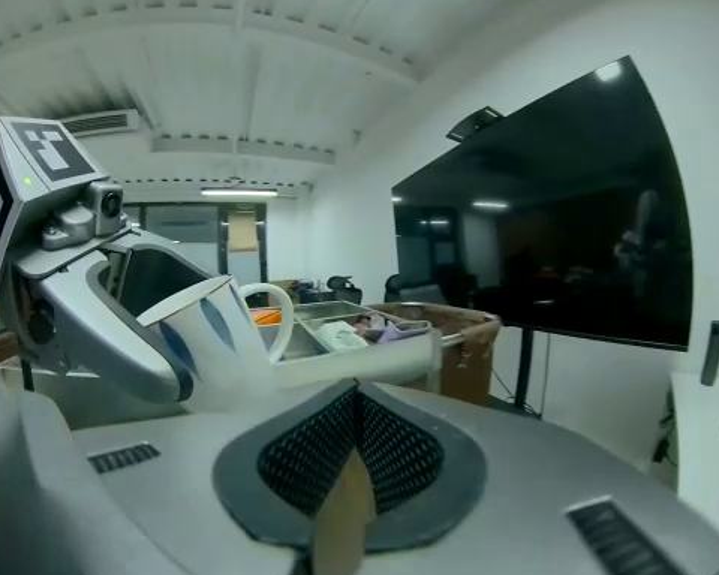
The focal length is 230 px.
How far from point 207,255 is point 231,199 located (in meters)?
1.105

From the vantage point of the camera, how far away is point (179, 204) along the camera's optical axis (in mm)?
3178

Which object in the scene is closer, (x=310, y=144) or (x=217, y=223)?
(x=310, y=144)

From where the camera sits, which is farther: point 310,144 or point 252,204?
point 252,204

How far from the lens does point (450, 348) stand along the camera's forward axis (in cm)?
44.8

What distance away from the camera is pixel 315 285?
12.960 feet

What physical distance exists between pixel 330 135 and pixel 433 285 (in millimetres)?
2475

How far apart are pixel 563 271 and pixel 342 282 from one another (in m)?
1.791

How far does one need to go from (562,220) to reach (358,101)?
2246 mm

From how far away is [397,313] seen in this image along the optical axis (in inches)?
33.98

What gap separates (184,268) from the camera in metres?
0.157

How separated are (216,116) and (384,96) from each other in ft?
5.897

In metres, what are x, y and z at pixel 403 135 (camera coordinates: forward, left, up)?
(1.697, -0.390, 1.319)

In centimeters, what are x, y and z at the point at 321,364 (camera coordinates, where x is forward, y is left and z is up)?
(30.9, 5.3, -10.9)

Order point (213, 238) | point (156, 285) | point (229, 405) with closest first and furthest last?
point (229, 405) < point (156, 285) < point (213, 238)

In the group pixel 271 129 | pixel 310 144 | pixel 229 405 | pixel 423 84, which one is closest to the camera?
pixel 229 405

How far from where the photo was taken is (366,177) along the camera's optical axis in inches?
89.53

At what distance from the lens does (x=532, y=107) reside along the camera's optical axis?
1.501 ft

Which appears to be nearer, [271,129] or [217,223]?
[271,129]

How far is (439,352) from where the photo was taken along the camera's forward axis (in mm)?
417

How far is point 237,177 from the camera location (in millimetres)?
3242

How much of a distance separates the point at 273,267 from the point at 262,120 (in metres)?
2.575

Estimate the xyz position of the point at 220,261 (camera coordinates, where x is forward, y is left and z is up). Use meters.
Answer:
(3.704, 2.514, 0.442)
